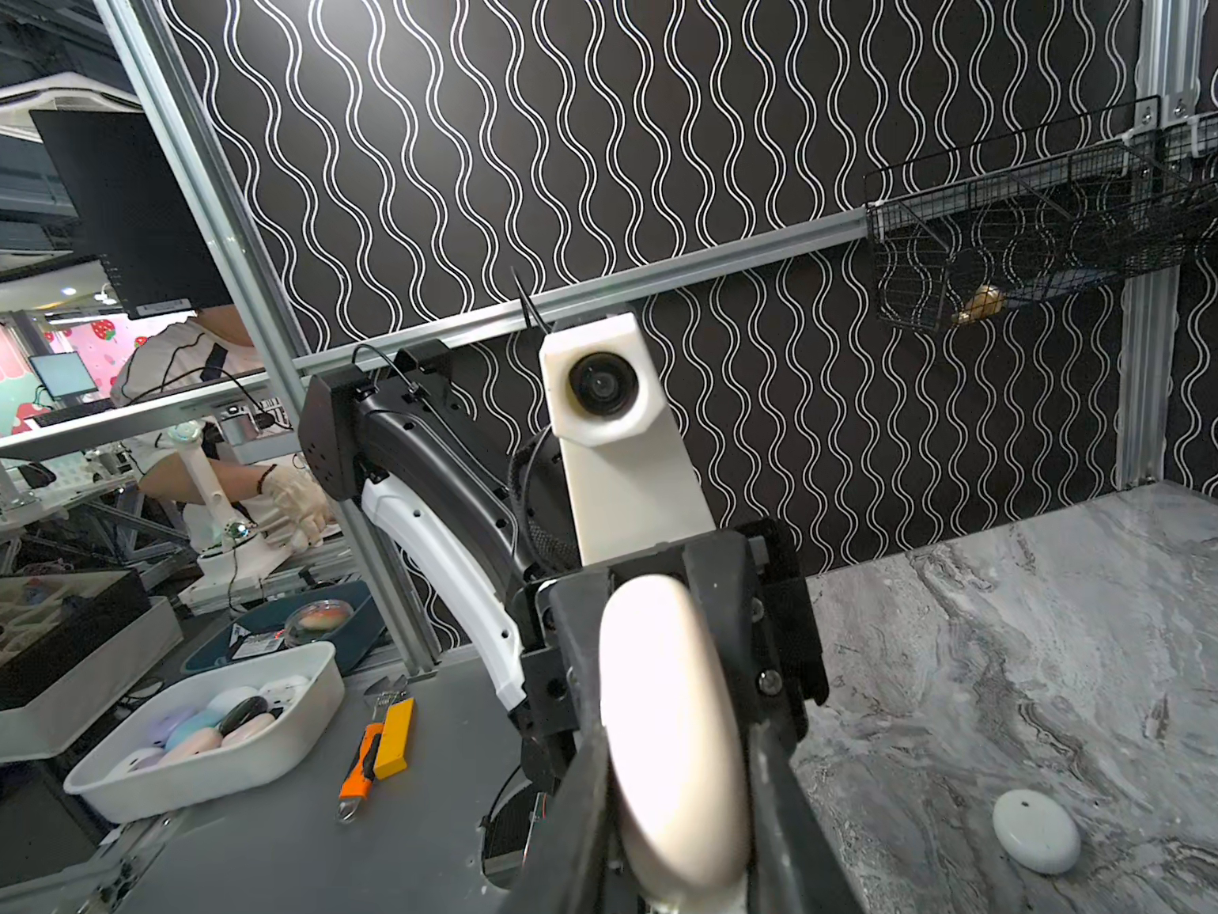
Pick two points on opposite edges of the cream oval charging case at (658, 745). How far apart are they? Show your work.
Actual span ≈ 2.1 cm
Opposite edges: (610, 754), (737, 733)
Span in the image = √((737 - 610)² + (754 - 733)²) = 129 px
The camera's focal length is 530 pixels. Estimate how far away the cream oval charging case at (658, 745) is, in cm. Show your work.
Depth = focal length · actual span / span in the image = 530 · 2.1 / 129 = 8.6 cm
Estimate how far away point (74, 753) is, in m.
0.940
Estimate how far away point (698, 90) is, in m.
0.556
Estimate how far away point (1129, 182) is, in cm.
63.1
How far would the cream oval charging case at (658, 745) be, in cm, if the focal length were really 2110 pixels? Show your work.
Depth = focal length · actual span / span in the image = 2110 · 2.1 / 129 = 34.3 cm
